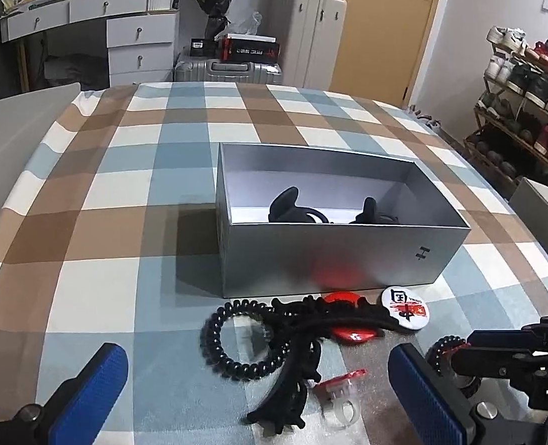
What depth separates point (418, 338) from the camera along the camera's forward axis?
193 mm

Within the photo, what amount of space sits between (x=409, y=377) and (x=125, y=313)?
16.5 centimetres

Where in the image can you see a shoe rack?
(543, 104)

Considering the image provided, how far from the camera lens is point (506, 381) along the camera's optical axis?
0.555 feet

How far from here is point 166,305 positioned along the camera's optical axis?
0.602ft

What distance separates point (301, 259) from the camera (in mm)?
184

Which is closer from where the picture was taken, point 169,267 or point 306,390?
point 306,390

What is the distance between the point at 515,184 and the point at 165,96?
1.509 metres

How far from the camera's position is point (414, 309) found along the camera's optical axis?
20.5 cm

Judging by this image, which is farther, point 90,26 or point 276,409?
point 90,26

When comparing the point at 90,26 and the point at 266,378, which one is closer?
the point at 266,378

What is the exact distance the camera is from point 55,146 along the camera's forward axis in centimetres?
31.2

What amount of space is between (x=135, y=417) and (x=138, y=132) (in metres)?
0.340

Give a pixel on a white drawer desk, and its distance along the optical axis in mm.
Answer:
[112,26], 1095 mm

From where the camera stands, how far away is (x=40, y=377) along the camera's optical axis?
0.407 feet

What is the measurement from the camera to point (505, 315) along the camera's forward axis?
22.4 cm

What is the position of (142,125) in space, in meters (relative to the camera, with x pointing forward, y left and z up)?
(0.381, 0.177, 0.137)

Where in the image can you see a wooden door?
[393, 4]

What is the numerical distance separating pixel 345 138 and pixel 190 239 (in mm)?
302

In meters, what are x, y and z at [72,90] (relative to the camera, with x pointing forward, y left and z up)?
(0.384, 0.314, 0.225)
